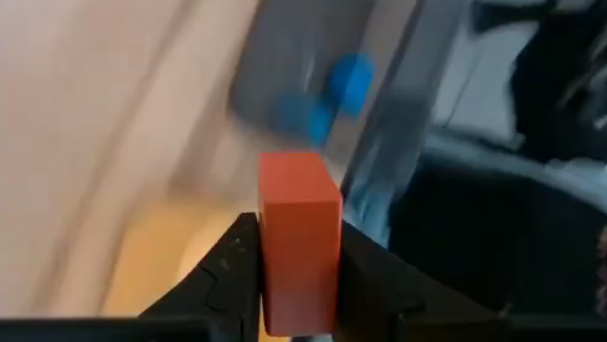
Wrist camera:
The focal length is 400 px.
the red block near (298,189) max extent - 4.2 cm
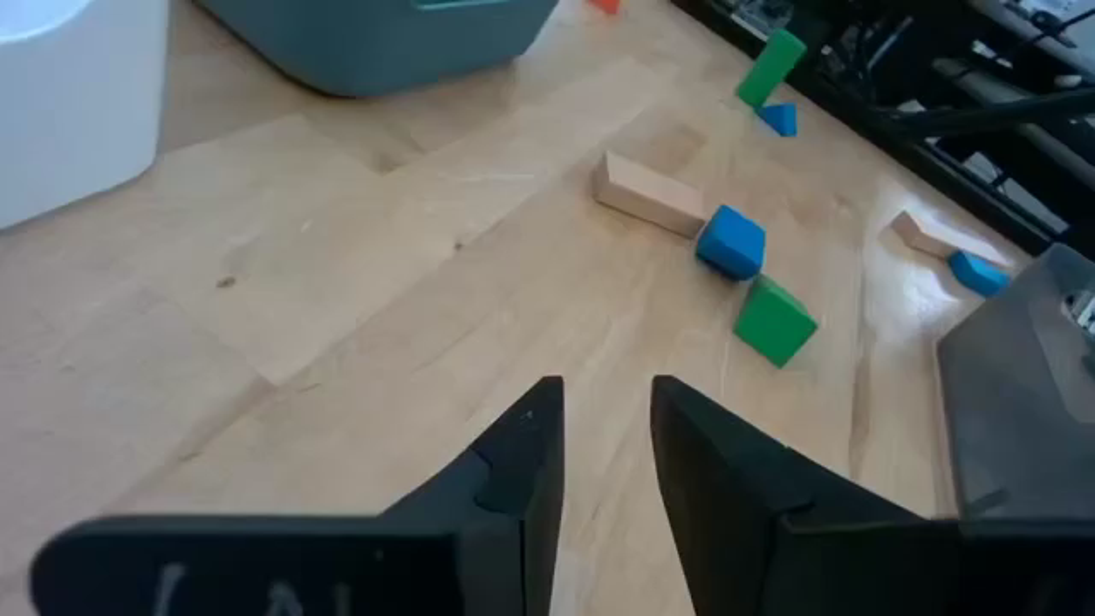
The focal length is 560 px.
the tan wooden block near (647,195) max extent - 6.5 cm
